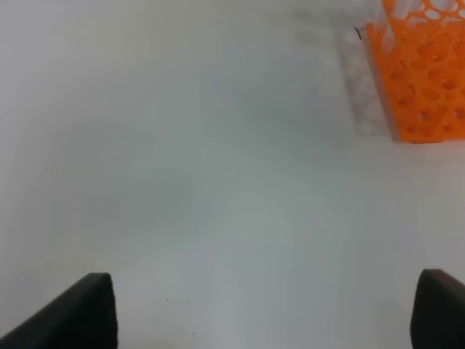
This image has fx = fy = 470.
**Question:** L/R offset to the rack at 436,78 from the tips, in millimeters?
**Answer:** right by 157 millimeters

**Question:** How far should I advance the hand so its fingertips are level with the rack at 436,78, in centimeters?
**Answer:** 31.4 centimeters

